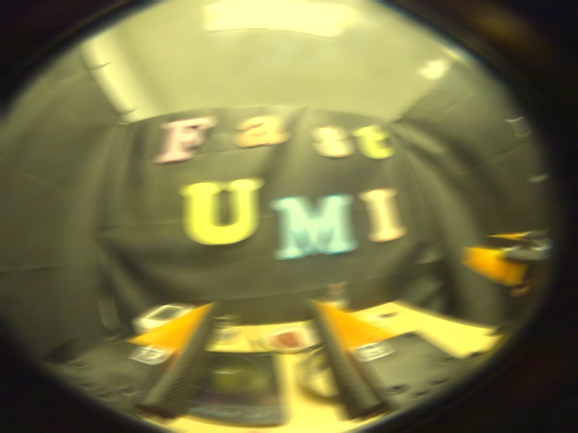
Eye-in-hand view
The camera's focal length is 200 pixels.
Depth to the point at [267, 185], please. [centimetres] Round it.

That's 93 centimetres.

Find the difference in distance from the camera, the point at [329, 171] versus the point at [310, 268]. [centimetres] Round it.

14 centimetres behind.

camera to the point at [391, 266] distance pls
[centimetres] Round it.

It's roughly 93 centimetres from the lens.

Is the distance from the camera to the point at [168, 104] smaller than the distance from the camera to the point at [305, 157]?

No

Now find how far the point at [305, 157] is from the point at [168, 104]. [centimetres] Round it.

238 centimetres

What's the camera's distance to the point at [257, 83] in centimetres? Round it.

Somewhere near 183 centimetres.

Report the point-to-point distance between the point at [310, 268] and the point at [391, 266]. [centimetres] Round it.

They're about 47 centimetres apart.

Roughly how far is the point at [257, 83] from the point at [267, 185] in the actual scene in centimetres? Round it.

Just about 194 centimetres.

